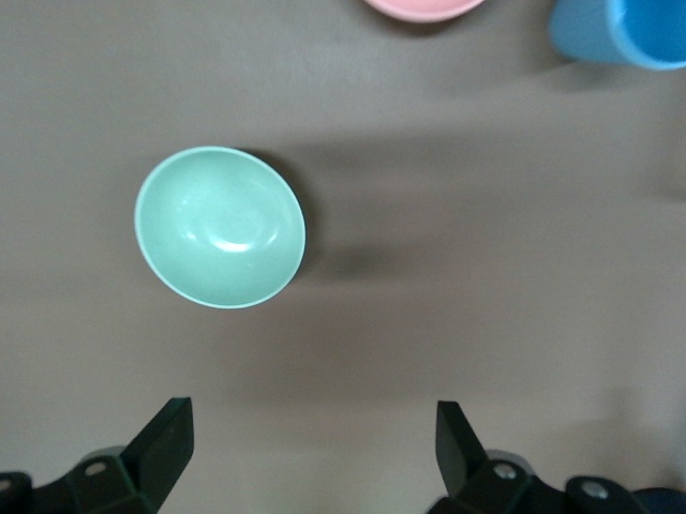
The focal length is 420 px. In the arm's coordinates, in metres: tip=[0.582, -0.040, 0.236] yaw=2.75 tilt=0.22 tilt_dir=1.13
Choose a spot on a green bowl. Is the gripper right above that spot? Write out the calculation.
Green bowl: at (220, 222)
Where the gripper would land: (333, 237)
Gap right in the picture ≈ -0.101 m
Gap up in the picture ≈ 0.018 m
Picture right, in the arm's axes = (cos(yaw), sin(yaw)) = (cos(2.75), sin(2.75)) = (-0.924, 0.382)
Picture up, in the arm's axes = (-sin(yaw), cos(yaw)) = (-0.382, -0.924)
Move = gap right · picture right + gap up · picture up = -0.101 · (-0.924, 0.382) + 0.018 · (-0.382, -0.924) = (0.086, -0.055) m
Target = tip + move = (0.582, -0.040) + (0.086, -0.055) = (0.668, -0.095) m
Length of the move = √(0.086² + (-0.055)²) = 0.102 m
Lined up (within 0.02 m)? 0.102 ≥ 0.02, so no
